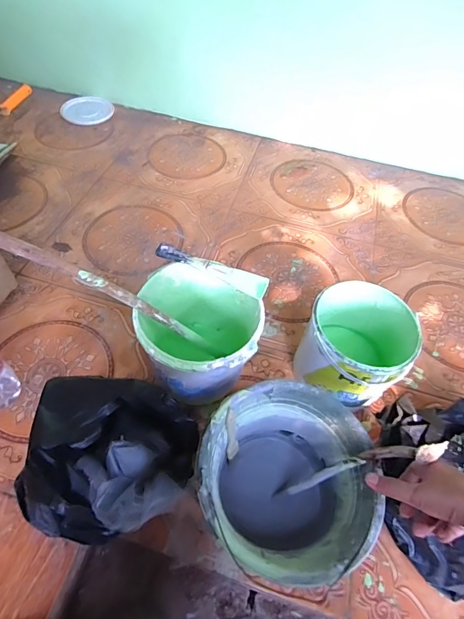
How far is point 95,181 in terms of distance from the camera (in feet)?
3.583

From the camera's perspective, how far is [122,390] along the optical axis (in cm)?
61.2

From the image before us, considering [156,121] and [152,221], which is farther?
[156,121]

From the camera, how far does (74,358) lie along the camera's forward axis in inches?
30.89

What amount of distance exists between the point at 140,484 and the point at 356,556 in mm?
301

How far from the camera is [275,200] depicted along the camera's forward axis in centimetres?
112.0

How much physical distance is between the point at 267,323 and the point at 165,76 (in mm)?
1081

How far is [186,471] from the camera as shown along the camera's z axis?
60.9 cm

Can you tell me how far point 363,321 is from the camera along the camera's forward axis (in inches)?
31.14

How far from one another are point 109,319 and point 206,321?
207 millimetres

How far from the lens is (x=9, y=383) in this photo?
660mm

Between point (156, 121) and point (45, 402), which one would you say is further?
point (156, 121)

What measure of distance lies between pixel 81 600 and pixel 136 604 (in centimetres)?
7.9

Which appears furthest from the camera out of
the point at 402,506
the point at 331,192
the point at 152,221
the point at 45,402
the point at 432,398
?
the point at 331,192

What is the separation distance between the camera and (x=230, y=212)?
1.076 meters

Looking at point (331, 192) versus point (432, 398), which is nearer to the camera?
point (432, 398)

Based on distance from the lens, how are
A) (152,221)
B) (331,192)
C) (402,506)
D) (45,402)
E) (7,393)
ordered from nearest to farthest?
(402,506) → (45,402) → (7,393) → (152,221) → (331,192)

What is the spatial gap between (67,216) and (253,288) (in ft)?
2.025

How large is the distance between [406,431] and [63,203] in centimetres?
95.7

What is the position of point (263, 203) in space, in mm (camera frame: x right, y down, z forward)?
(88, -306, 1109)

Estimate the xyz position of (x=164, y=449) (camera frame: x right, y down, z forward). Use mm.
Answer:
(-112, 226, 655)

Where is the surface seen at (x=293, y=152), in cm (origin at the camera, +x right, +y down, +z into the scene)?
(20.0, -51.8, 127.0)

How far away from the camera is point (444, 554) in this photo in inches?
23.07
